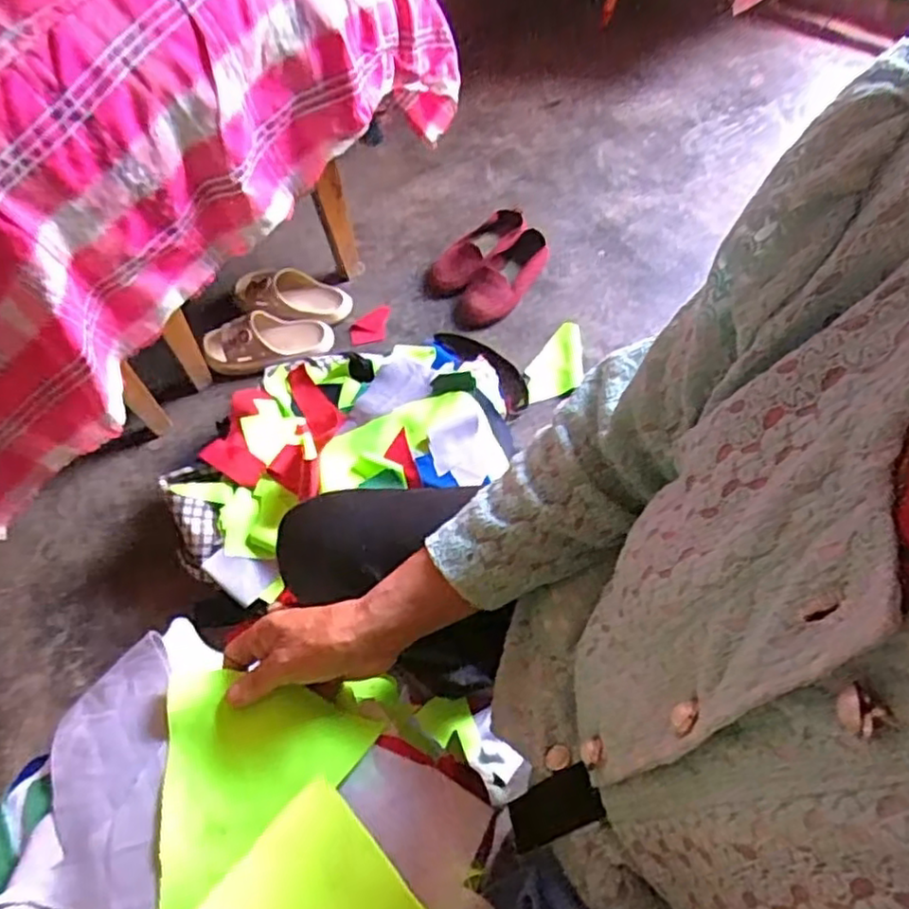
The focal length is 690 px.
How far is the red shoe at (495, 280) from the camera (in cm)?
123.1
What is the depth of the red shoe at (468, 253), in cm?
128.6
